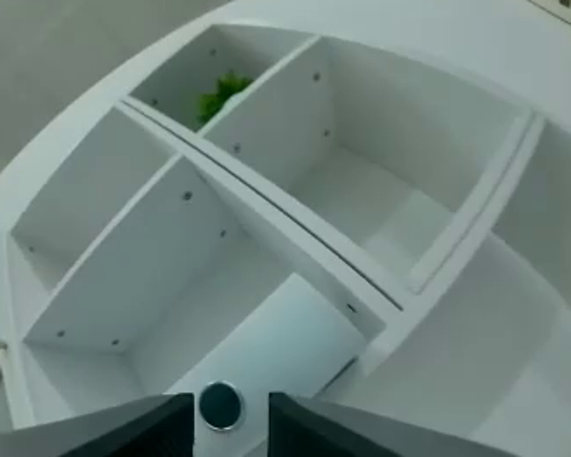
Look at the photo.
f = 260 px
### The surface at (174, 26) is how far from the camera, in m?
2.646 metres.

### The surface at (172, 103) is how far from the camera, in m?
0.540 metres.

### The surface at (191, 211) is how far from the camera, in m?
0.379 metres.

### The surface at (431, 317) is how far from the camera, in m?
0.383 metres.

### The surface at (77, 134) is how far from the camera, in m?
1.028 metres.

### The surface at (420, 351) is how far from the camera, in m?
0.362 metres.

